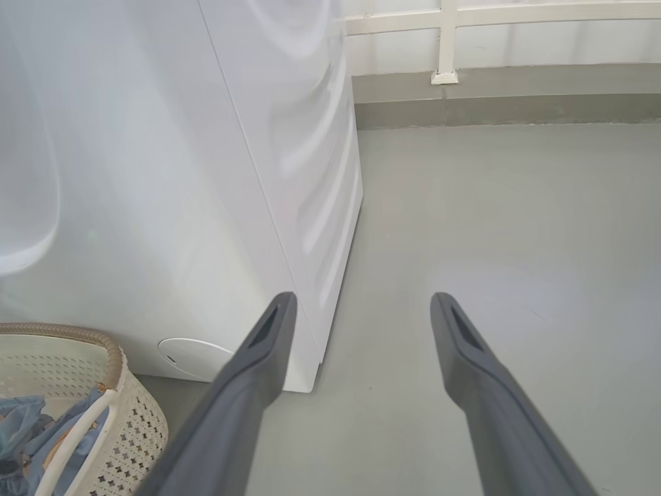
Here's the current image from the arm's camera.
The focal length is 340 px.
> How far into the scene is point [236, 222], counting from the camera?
225 mm
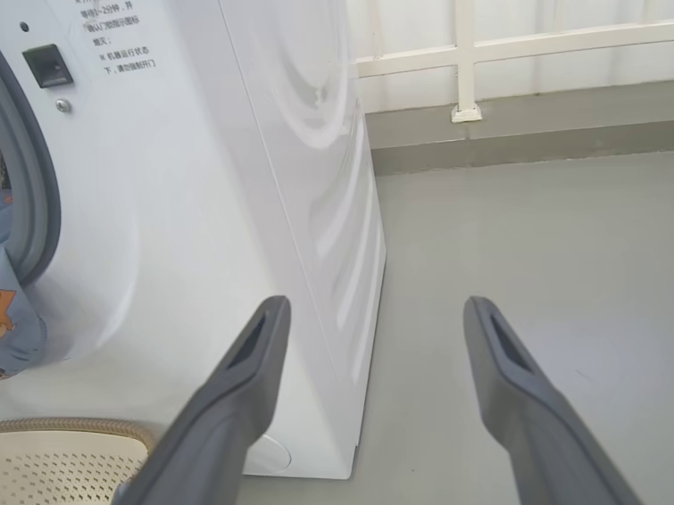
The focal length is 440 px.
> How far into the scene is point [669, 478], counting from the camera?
415 mm
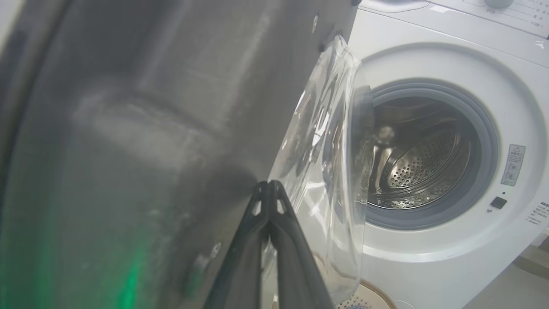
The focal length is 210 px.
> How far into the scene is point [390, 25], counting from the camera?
379 mm
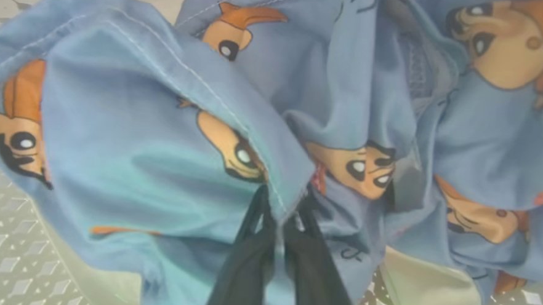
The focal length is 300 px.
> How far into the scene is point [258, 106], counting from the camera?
81 mm
